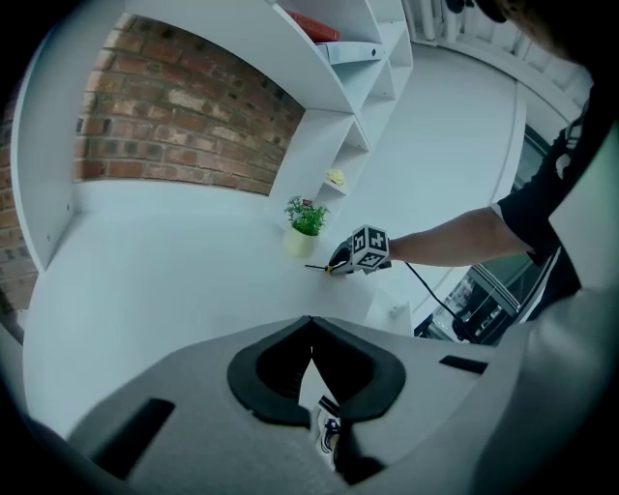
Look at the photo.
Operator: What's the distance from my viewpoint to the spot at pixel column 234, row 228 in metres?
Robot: 0.424
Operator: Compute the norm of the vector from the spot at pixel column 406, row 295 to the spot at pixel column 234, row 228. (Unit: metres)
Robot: 1.077
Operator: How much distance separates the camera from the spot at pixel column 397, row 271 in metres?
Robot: 0.889
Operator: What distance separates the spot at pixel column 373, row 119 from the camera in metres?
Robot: 0.579
